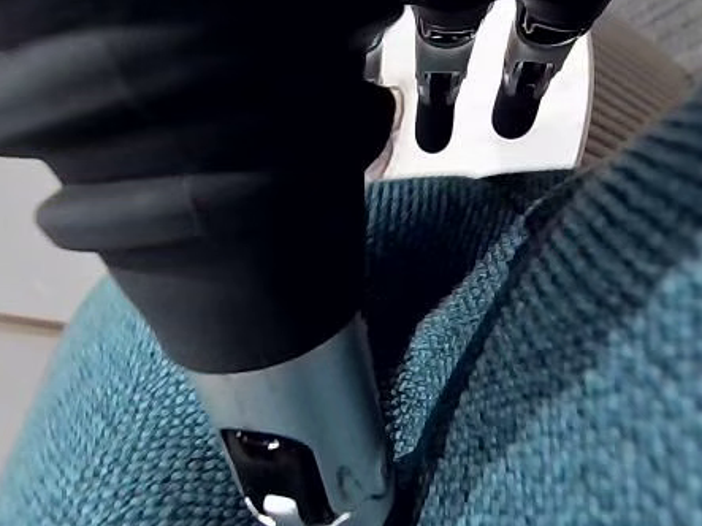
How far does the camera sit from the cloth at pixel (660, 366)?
~58 millimetres.

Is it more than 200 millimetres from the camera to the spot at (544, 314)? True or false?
False.

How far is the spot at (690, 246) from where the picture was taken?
~57 millimetres.

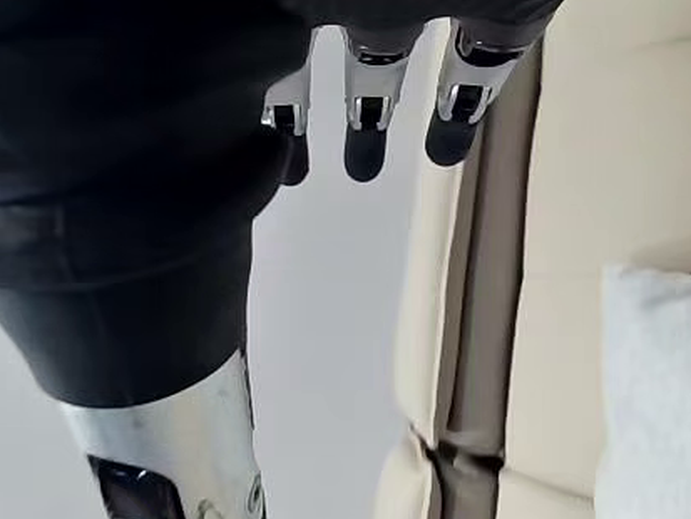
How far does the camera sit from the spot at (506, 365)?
~608 millimetres.

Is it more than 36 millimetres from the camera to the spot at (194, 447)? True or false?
True.

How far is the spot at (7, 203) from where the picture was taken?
~51 millimetres.

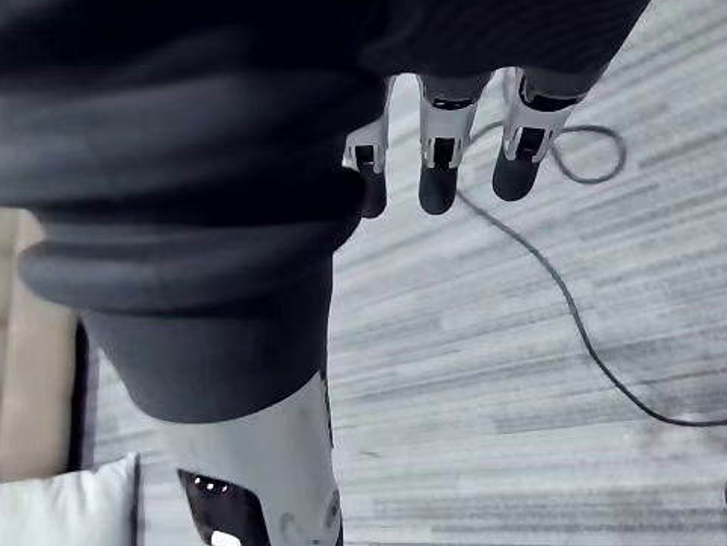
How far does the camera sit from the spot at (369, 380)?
~780 millimetres.

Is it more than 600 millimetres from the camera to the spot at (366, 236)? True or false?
True.

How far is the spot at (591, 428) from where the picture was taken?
~587 millimetres.

